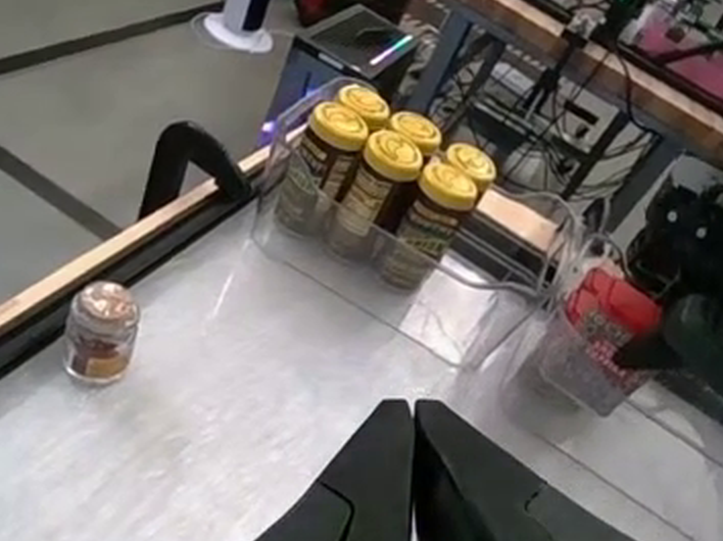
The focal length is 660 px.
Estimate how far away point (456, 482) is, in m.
0.075
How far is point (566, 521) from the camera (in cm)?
6.5
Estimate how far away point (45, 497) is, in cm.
35.9
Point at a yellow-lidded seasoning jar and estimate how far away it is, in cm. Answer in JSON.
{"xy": [321, 162], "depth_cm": 54.3}
